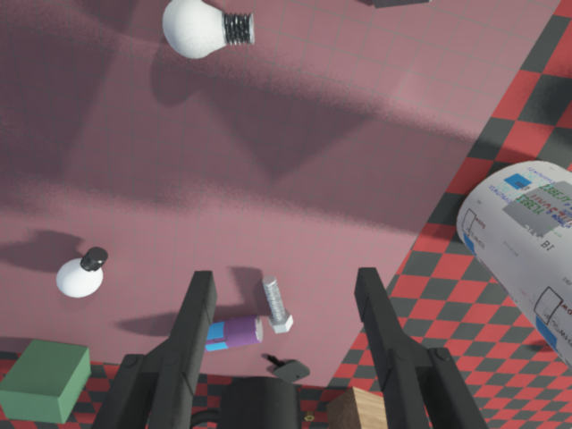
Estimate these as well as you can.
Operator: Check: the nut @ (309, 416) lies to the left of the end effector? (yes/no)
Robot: No.
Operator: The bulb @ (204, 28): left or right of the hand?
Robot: Left.
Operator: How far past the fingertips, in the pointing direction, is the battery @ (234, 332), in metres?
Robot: 0.025 metres.
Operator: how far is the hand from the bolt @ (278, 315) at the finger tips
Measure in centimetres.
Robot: 7.7 centimetres.
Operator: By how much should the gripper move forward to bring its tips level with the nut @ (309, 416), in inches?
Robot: 1.2 inches.
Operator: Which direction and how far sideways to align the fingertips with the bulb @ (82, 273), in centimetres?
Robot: Left: 12.5 centimetres.
